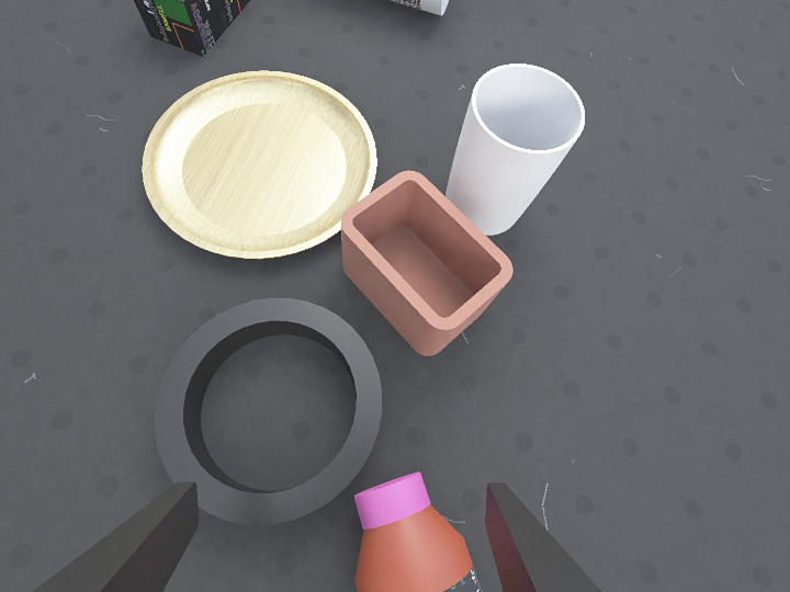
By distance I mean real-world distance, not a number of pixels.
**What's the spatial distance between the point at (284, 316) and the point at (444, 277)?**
9.1 centimetres.

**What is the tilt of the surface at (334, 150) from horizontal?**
0 deg.

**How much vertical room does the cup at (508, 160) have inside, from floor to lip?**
7.4 centimetres.

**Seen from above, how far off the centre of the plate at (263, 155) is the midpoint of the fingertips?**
19.1 centimetres.

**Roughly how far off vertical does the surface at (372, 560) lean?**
36 deg.

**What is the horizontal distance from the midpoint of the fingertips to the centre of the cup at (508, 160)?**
18.3 centimetres.

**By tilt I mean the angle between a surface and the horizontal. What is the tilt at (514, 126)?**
88 deg.

